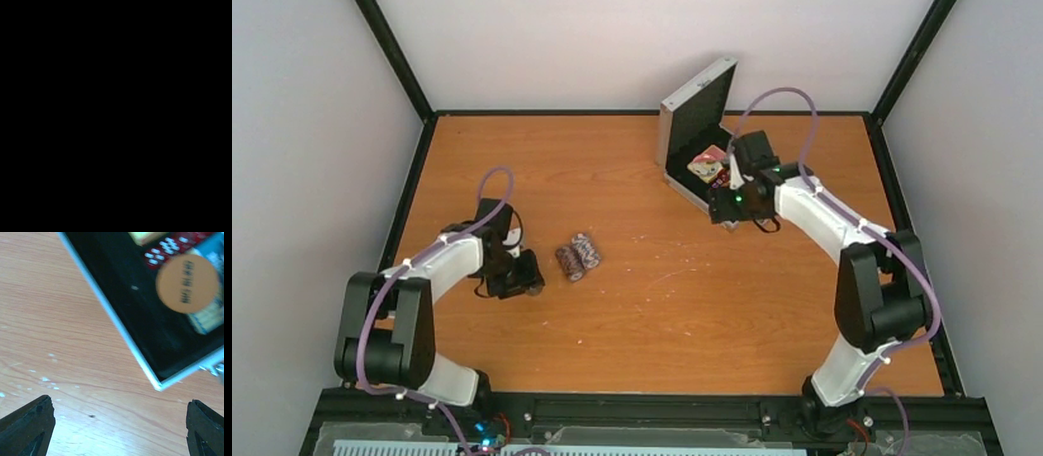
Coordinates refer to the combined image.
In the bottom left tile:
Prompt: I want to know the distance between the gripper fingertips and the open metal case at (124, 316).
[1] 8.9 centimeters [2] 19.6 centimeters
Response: [1] 8.9 centimeters

